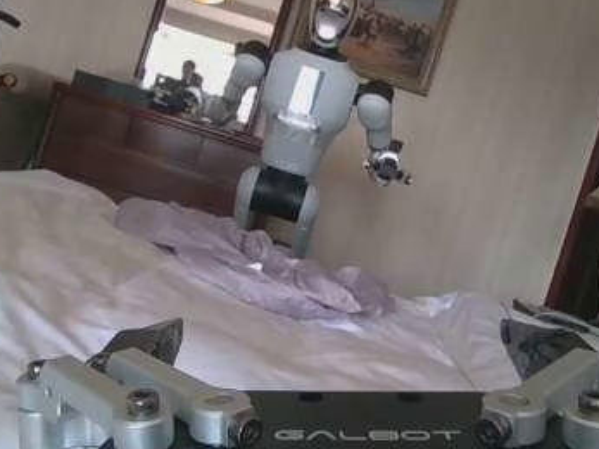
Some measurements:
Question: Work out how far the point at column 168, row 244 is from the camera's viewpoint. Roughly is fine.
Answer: 134 centimetres

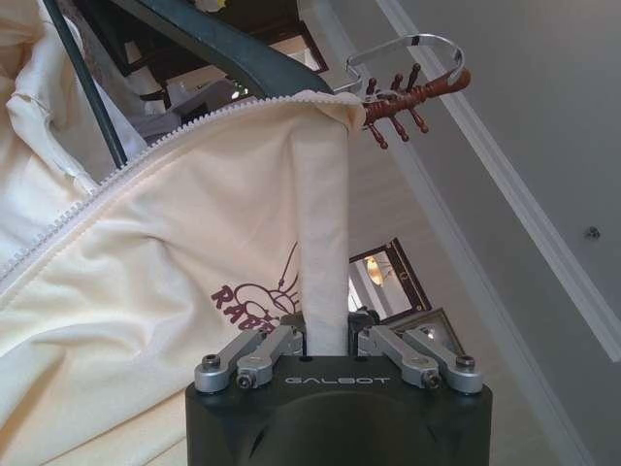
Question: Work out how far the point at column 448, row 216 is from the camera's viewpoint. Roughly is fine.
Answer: 379 centimetres

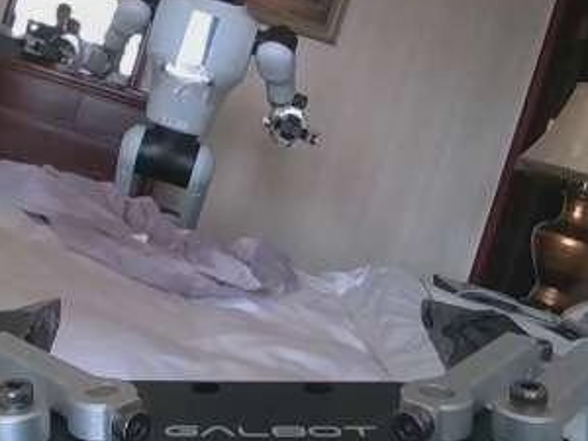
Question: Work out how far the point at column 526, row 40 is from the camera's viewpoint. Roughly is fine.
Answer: 374 centimetres

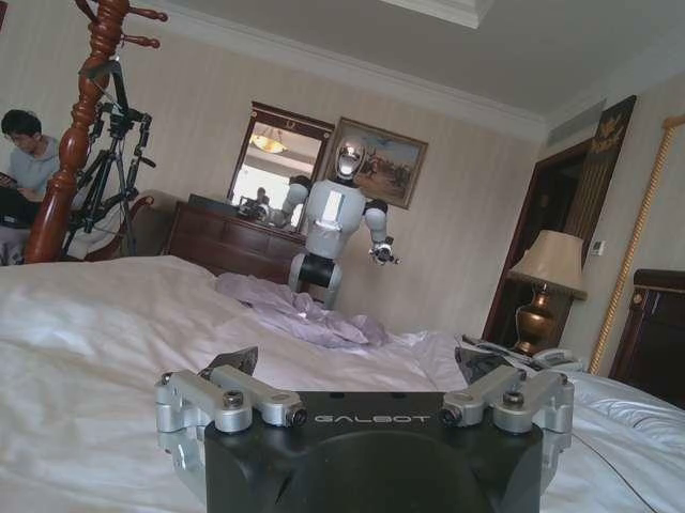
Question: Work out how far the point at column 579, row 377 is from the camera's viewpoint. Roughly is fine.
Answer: 159 centimetres

